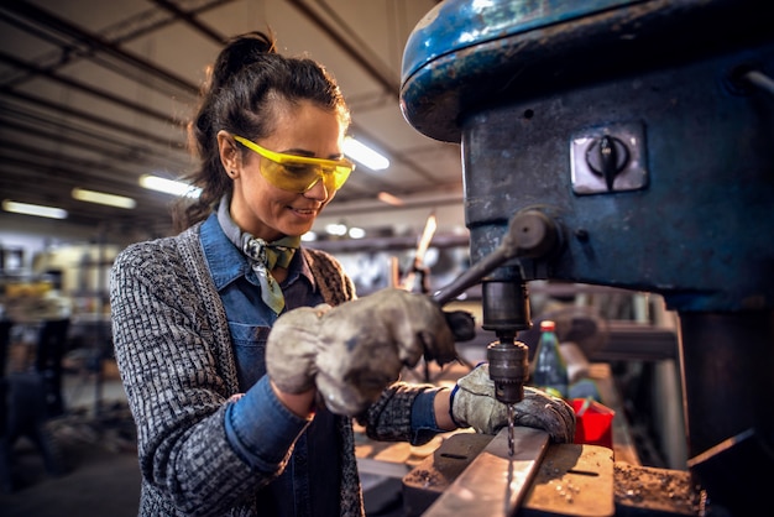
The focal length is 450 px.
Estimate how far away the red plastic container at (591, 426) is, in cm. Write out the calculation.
Edges: (591, 399), (591, 445)
Actual size ≈ 12.4 cm
Size in pixels = 445 − 399 = 46 px
Distance = focal length × actual size / size in pixels = 450 × 12.4 / 46 = 121.3 cm
